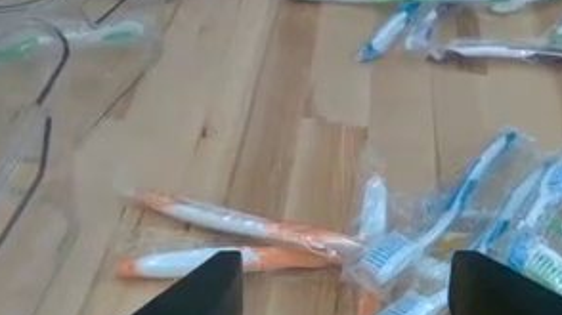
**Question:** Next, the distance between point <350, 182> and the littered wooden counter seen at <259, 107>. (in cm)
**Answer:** 8.6 centimetres.

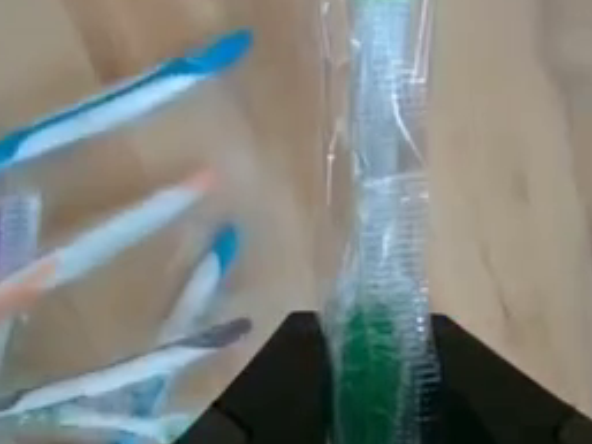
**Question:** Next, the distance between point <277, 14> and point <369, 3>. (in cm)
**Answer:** 14.8 centimetres.

